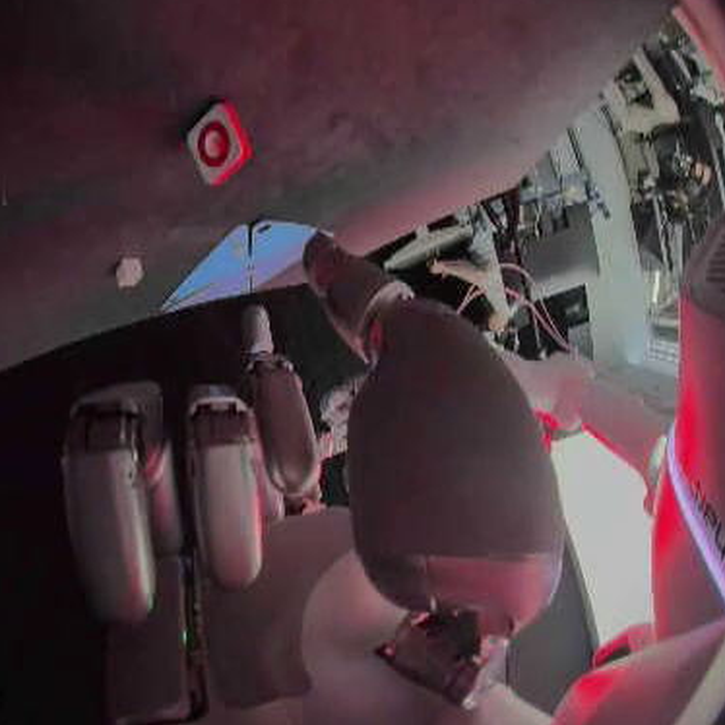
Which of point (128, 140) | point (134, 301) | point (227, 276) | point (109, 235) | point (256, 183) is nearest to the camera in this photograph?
point (128, 140)

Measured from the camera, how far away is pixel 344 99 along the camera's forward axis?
12.2 centimetres

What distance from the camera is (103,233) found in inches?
4.02

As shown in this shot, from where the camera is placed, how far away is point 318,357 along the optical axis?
1382mm

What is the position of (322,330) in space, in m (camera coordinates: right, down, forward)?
(-0.227, -0.147, 1.480)

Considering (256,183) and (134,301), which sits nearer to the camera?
(256,183)

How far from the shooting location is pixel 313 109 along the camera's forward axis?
12.0 cm

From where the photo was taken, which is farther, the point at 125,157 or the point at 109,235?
the point at 109,235

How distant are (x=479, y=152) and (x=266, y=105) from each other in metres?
0.276

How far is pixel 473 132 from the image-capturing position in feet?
0.704

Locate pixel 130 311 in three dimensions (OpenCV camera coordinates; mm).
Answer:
(-270, -49, 226)

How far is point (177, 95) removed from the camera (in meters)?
0.067

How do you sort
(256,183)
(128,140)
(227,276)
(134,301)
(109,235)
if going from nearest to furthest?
(128,140), (109,235), (256,183), (134,301), (227,276)

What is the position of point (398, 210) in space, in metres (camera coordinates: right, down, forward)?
(0.062, -0.196, 0.396)

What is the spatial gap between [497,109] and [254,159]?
0.213m

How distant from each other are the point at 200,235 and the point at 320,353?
1227 millimetres

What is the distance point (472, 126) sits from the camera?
202 mm

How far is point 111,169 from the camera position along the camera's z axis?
7.3 cm

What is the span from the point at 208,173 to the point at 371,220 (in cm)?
33.0

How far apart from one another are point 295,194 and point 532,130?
0.292 metres

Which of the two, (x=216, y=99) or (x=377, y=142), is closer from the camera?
(x=216, y=99)

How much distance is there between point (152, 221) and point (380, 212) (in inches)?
12.34

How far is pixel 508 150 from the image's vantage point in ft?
0.936
